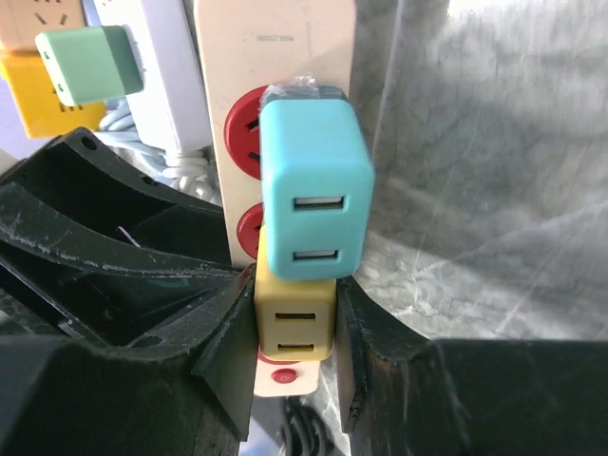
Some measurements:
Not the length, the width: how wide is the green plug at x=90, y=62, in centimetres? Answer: around 5.0 centimetres
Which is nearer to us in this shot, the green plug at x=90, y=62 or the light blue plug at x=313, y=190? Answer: the light blue plug
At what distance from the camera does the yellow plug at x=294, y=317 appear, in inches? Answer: around 4.7 inches
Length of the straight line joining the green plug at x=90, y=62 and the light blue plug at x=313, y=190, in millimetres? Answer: around 211 millimetres
